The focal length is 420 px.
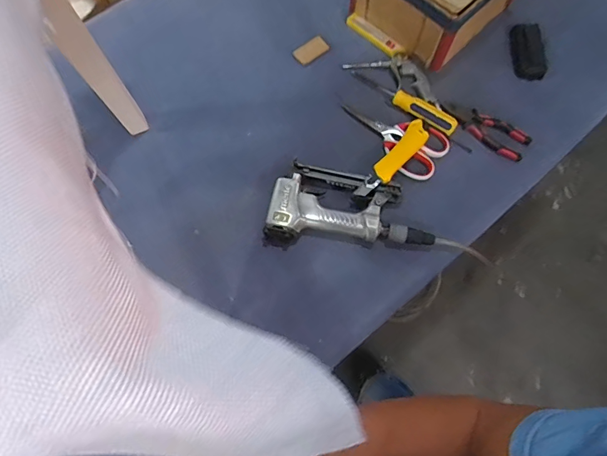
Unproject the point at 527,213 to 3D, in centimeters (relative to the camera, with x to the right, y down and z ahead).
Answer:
(76.8, -5.0, 142.8)

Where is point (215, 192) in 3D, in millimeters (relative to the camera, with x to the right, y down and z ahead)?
(-146, -58, 691)

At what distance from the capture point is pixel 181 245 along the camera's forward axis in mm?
656

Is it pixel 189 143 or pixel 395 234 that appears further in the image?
pixel 189 143

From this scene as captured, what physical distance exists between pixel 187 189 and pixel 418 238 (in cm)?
38.2

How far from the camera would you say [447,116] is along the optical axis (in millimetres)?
691

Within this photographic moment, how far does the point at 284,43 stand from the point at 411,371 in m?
1.015

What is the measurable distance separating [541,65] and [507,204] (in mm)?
260

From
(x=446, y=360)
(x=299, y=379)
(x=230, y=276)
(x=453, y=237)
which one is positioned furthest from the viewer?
(x=446, y=360)

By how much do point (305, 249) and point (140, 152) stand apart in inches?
12.79

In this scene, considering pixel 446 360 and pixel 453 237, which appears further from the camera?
pixel 446 360

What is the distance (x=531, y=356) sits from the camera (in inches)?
53.79

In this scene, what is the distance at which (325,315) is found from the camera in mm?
631

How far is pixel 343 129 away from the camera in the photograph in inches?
27.61

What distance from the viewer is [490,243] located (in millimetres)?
1411

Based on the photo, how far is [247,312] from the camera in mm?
617

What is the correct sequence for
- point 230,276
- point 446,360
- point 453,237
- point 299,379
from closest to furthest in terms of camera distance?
point 299,379, point 230,276, point 453,237, point 446,360

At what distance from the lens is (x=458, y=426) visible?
36.5 cm

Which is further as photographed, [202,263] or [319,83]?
[319,83]

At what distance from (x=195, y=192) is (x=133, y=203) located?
0.330 feet

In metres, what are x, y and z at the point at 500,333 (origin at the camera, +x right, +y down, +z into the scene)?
(0.651, 0.350, 1.379)

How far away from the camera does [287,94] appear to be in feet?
2.378

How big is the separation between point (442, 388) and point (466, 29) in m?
1.023
